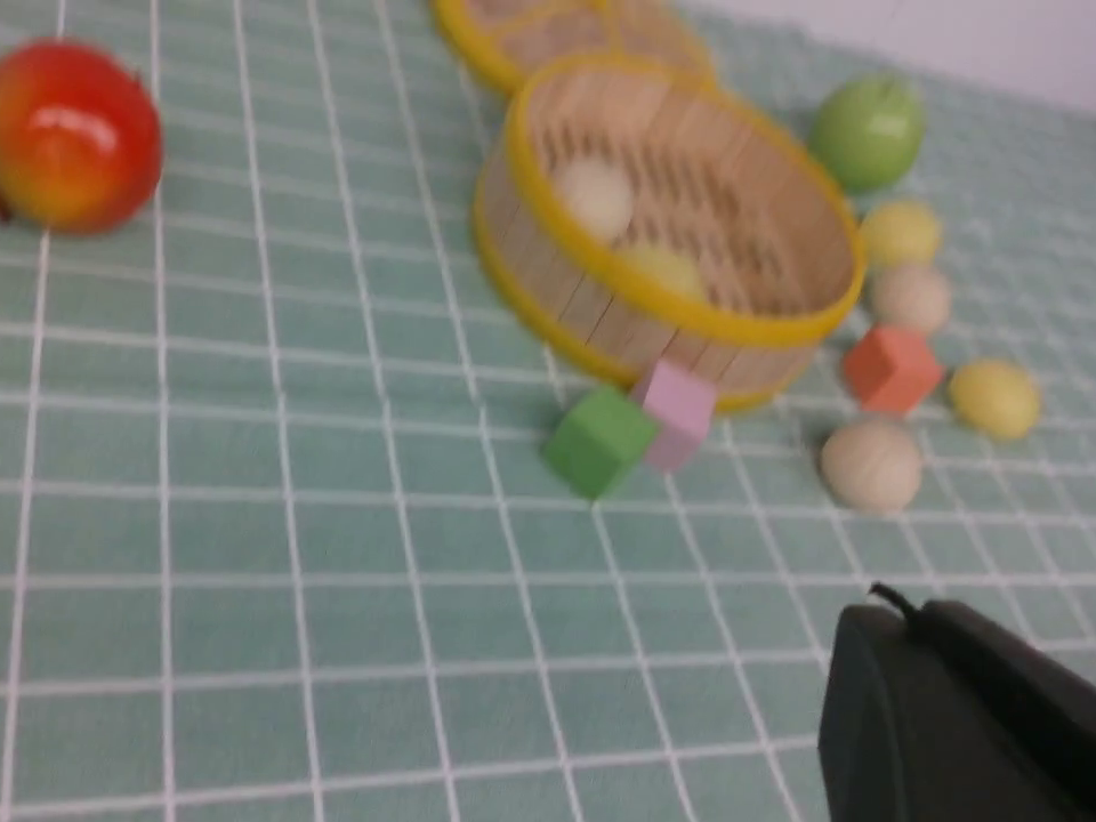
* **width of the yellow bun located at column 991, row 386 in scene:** 5.6 centimetres
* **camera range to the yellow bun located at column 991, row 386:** 62.7 centimetres
